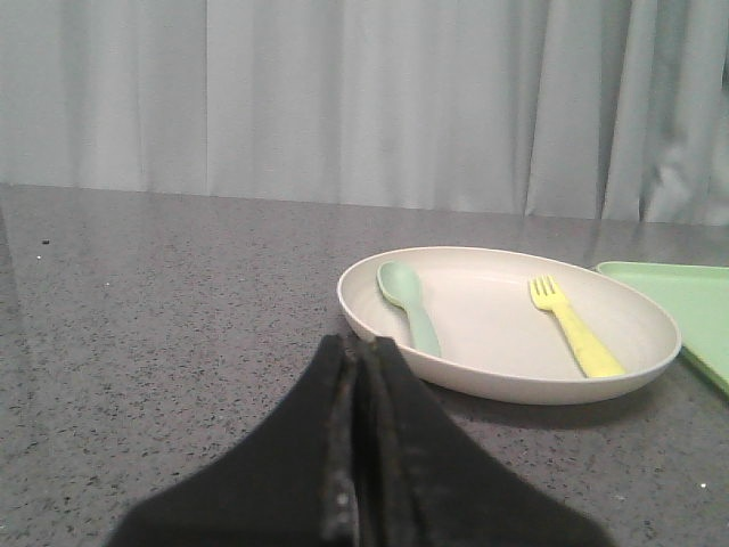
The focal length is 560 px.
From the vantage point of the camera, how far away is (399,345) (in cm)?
30.8

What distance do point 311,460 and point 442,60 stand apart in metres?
0.72

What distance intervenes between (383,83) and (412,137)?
0.08 metres

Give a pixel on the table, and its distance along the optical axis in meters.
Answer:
(148, 308), 0.408 meters

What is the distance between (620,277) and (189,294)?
390 mm

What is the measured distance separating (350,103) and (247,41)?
0.491 feet

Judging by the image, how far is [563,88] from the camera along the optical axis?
28.62 inches

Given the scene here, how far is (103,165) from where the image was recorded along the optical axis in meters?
0.76

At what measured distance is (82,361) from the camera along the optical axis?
33.1 cm

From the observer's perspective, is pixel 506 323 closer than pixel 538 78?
Yes

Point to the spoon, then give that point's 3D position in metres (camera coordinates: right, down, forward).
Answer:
(407, 303), at (0.031, 0.041, 0.410)

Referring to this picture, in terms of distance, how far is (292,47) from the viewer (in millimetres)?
717

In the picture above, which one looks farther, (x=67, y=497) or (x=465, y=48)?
(x=465, y=48)

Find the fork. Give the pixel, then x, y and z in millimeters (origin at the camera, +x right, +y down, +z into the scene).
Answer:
(575, 329), at (143, 55, 381)

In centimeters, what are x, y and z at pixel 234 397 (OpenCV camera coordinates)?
(-7.1, 8.1, 30.5)

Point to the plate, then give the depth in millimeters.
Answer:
(501, 381), 283 millimeters

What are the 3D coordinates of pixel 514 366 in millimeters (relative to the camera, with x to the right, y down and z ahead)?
(93, 74, 350)

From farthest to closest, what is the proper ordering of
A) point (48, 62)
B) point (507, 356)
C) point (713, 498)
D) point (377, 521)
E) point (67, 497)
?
point (48, 62) > point (507, 356) > point (713, 498) > point (67, 497) > point (377, 521)

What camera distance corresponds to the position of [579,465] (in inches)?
10.50

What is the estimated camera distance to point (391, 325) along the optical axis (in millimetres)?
392

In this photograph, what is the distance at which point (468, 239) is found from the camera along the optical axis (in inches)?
25.28
